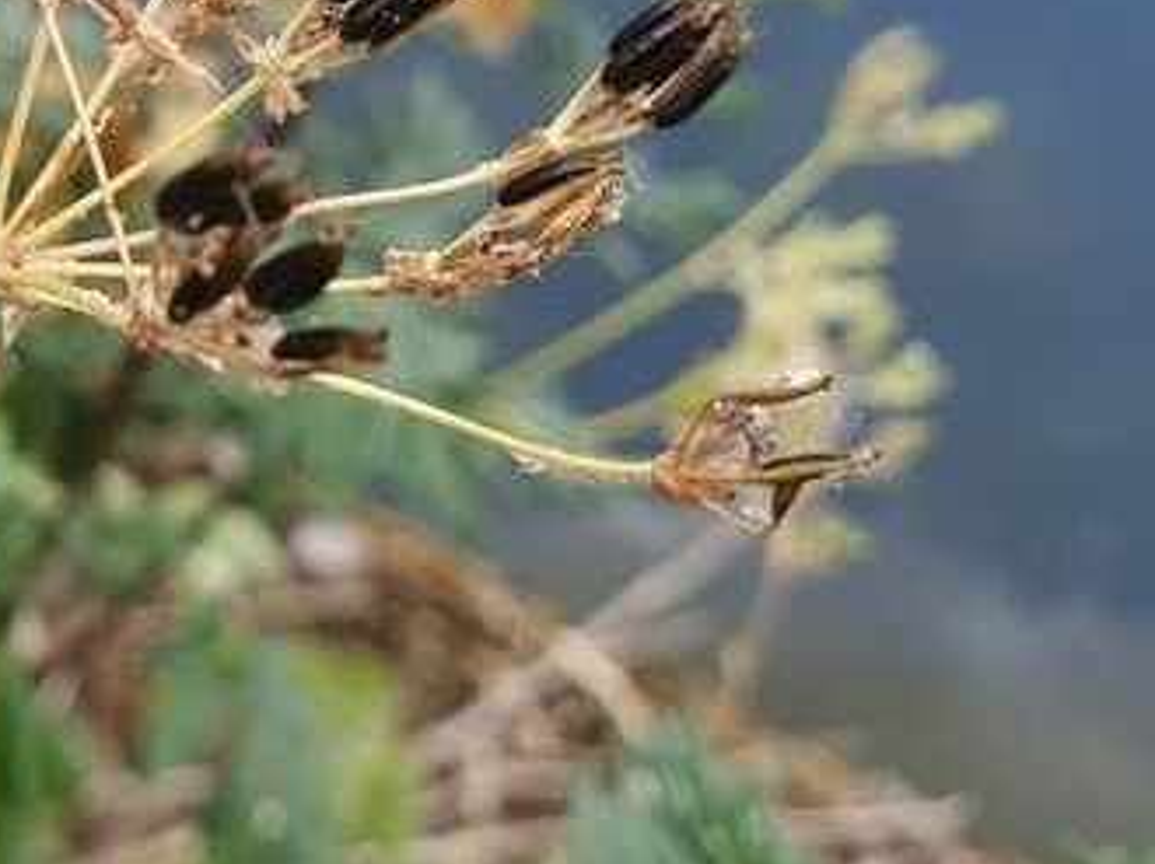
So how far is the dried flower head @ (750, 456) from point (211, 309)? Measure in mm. 30 millimetres.
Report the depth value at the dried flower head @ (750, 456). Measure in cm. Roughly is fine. 20 centimetres.
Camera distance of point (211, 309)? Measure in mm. 192 millimetres.
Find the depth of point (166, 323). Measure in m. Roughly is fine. 0.19 metres.
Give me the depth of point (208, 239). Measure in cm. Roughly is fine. 19 centimetres.
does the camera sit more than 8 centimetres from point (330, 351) Yes.
